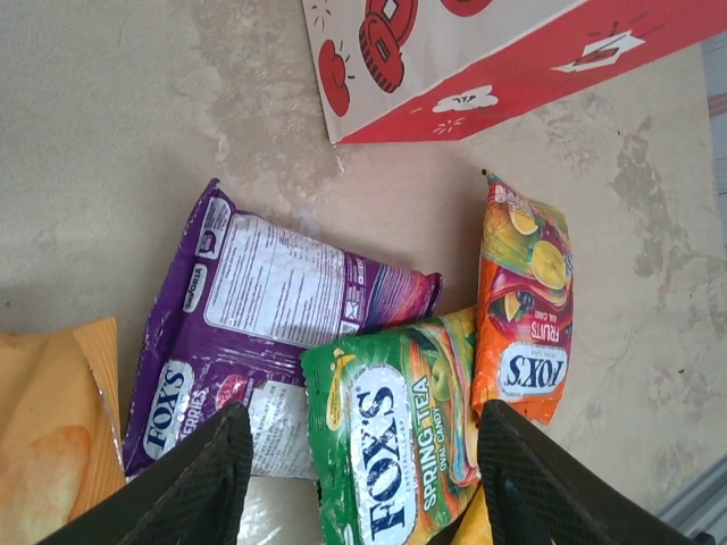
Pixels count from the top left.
### What's the depth of pixel (475, 298) in this frame? Use m. Tell me briefly.
0.317 m or so.

### What's the depth of the purple packet seen at (261, 305) in this frame? Use m. Tell me briefly.
0.203 m or so.

### What's the depth of pixel (539, 376) in this frame? Use m. Tell me briefly.
0.298 m or so.

### What's the depth of pixel (189, 469) in this frame? Use m. Tell me briefly.
0.067 m or so.

### What's the depth of pixel (537, 254) in this frame? Use m. Tell me briefly.
0.295 m or so.

### What's the depth of pixel (261, 112) in this frame? Use m. Tell me briefly.
0.241 m or so.

### Is pixel (449, 370) less than 0.12 m away from where the picture was taken?
no

### Depth estimate for pixel (713, 141), please. Use m. Tell me briefly.
Somewhere near 0.600 m.

